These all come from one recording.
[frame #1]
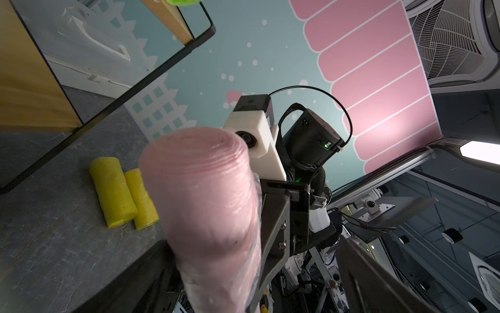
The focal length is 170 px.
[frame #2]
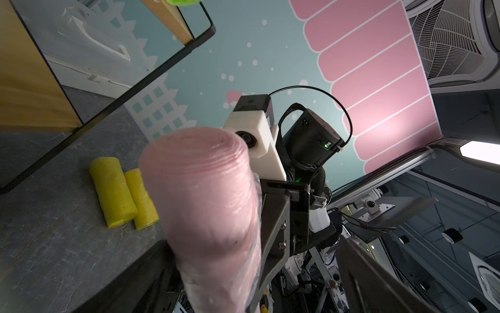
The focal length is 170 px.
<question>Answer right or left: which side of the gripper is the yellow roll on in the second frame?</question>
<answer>left</answer>
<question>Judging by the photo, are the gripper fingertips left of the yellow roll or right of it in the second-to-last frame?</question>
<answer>right</answer>
